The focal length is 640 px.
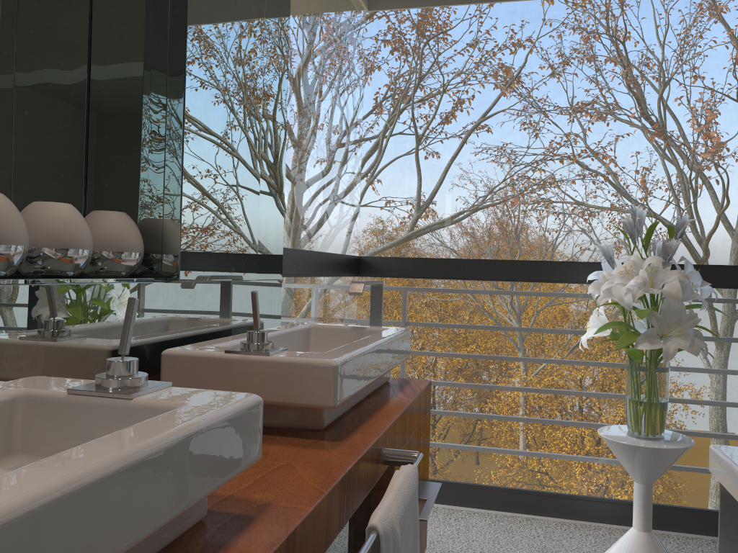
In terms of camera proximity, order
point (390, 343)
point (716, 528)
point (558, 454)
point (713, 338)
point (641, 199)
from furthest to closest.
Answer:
1. point (641, 199)
2. point (558, 454)
3. point (713, 338)
4. point (716, 528)
5. point (390, 343)

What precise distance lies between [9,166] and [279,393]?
660 mm

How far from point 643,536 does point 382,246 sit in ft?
44.9

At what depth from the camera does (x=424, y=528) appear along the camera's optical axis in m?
1.78

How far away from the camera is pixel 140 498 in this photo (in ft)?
1.83

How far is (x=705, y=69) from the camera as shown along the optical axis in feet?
13.9

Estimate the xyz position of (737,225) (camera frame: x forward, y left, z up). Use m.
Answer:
(14.09, -8.13, 0.98)

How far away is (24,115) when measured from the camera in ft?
4.02

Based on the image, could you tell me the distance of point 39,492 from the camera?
1.47 feet

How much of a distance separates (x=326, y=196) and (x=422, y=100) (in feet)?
39.2

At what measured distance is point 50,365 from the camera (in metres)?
1.01

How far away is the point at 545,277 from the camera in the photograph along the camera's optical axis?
8.88ft

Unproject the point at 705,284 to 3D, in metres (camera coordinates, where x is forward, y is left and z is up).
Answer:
(2.08, -1.10, -0.05)

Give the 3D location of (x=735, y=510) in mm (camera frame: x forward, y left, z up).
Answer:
(1984, -1138, -746)

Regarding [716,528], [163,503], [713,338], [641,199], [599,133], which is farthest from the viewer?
[641,199]

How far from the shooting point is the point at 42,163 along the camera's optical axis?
1.27 meters

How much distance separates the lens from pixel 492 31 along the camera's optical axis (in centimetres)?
516

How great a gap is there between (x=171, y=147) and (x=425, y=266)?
165 cm

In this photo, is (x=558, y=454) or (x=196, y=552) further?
(x=558, y=454)

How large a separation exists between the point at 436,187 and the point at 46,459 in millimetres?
15128

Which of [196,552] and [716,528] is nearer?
[196,552]

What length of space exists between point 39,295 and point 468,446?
606cm

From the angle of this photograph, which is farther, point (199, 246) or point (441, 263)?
point (441, 263)
